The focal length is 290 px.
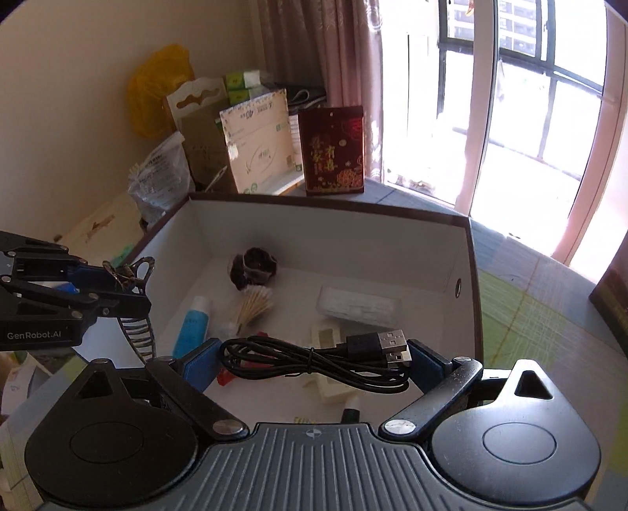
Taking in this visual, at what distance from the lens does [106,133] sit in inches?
43.44

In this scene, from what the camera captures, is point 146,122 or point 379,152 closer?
point 146,122

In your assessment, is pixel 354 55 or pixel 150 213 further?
pixel 354 55

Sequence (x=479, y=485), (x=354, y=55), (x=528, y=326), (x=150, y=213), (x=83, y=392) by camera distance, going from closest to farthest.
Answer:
(x=479, y=485)
(x=83, y=392)
(x=528, y=326)
(x=150, y=213)
(x=354, y=55)

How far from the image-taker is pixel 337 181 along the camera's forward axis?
49.7 centimetres

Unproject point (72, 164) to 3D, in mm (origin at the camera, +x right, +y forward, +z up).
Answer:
(-1216, 1046, 555)

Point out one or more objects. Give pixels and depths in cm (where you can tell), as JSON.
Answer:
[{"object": "coiled black USB cable", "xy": [314, 360]}, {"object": "blue tube", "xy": [192, 326], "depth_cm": 32.1}]

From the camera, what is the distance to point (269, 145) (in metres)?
1.145

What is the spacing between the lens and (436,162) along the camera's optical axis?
5.238ft

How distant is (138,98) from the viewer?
1.019 metres

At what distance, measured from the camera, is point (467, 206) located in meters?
1.451

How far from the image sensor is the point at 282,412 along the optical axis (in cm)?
26.6

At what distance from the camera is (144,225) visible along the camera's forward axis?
0.971 meters

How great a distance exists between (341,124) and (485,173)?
1.307 m

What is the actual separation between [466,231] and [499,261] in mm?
169

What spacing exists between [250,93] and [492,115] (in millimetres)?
1150

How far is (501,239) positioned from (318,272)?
0.308 metres

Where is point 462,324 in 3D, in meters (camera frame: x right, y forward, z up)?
(0.133, 0.233, -0.045)
